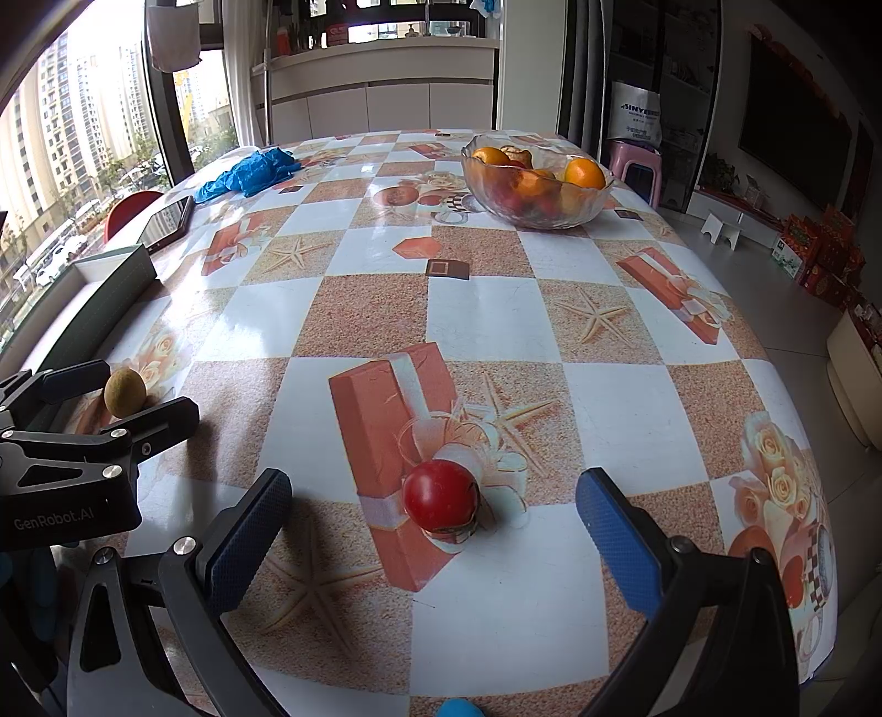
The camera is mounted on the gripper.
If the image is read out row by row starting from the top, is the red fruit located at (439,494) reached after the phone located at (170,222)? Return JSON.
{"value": "yes"}
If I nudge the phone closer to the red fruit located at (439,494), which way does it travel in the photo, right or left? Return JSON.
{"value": "right"}
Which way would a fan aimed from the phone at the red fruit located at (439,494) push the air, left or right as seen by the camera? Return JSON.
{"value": "right"}
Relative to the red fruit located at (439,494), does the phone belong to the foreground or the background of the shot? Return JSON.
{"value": "the background"}
